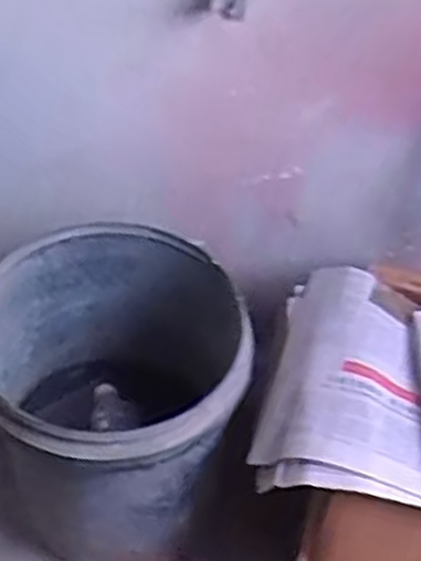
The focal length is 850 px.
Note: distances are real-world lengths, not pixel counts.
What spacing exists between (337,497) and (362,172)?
1.288 feet

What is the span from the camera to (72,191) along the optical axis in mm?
1160

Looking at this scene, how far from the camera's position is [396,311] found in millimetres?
1007

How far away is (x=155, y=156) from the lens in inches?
43.60

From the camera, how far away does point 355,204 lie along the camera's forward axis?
41.81 inches

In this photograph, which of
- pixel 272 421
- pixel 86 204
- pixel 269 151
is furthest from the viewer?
pixel 86 204

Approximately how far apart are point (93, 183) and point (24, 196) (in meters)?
0.107

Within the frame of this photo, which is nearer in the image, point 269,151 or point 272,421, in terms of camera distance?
point 272,421

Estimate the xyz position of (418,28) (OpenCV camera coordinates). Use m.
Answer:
(0.213, -0.256, 0.919)

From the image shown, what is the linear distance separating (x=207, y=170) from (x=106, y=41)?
0.626ft

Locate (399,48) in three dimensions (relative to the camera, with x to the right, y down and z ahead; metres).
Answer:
(0.197, -0.240, 0.933)

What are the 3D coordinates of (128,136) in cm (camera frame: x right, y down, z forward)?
(-10.3, -17.9, 109.9)

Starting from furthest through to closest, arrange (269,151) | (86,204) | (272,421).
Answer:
1. (86,204)
2. (269,151)
3. (272,421)

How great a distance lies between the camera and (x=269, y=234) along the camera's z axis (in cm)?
112.6

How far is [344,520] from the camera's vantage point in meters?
0.847

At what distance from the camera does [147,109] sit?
1077mm

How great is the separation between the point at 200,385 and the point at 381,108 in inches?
18.66

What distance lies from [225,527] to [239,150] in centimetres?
51.5

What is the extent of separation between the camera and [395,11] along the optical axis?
3.004ft

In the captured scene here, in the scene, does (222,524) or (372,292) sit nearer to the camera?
(372,292)

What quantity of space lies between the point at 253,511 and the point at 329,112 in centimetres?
54.4

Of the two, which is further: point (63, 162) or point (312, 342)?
point (63, 162)

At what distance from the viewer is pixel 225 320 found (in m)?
1.131
